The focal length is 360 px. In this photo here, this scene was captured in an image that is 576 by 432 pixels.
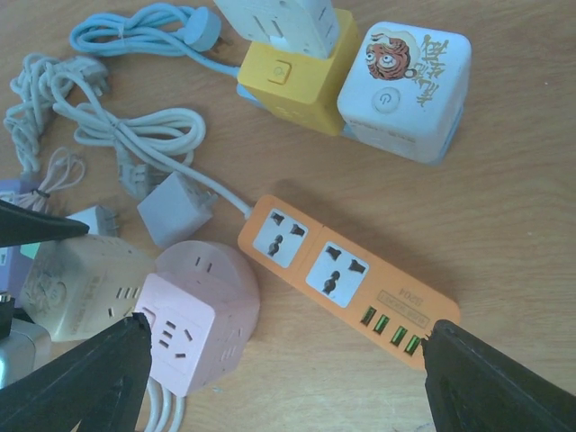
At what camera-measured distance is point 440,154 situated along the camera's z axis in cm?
23.0

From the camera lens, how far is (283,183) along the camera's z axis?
298mm

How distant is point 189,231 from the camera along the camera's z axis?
1.024 feet

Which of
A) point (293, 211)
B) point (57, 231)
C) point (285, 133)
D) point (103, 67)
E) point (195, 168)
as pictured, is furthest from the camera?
point (103, 67)

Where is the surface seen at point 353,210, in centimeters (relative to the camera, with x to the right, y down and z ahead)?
(5.2, -0.2, 27.1)

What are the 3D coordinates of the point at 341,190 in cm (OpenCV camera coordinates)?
(4.4, -1.8, 27.7)

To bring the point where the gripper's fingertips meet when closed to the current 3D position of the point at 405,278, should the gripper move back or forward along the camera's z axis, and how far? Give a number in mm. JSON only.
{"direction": "forward", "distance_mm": 126}

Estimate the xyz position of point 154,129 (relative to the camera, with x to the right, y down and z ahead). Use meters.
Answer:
(-0.127, -0.082, 0.342)

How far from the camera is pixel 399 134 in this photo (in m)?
0.187

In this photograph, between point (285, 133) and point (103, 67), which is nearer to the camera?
point (285, 133)

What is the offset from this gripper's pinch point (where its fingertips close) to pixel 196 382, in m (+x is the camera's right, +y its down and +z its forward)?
(-0.055, 0.069, 0.119)

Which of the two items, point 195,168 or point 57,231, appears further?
point 195,168

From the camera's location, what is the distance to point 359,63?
0.194 m

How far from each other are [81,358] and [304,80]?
180 millimetres

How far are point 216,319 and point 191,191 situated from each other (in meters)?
0.139

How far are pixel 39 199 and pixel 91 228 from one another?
0.300 ft

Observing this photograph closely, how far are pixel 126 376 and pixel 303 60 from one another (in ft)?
0.603

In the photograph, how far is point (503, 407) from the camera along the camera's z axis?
0.062 meters

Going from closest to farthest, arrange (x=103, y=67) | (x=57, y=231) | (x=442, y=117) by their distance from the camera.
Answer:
1. (x=442, y=117)
2. (x=57, y=231)
3. (x=103, y=67)

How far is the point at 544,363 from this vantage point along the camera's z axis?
0.700 feet

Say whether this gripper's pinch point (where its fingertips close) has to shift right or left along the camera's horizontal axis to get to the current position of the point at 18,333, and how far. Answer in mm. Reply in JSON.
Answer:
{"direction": "left", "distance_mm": 110}

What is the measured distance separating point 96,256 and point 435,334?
0.199 metres

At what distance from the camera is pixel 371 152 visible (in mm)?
272

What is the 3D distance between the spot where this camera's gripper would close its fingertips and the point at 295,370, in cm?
19.8

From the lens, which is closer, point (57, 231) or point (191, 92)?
point (57, 231)

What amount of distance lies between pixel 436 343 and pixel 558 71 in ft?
0.776

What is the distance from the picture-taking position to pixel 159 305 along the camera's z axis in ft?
0.731
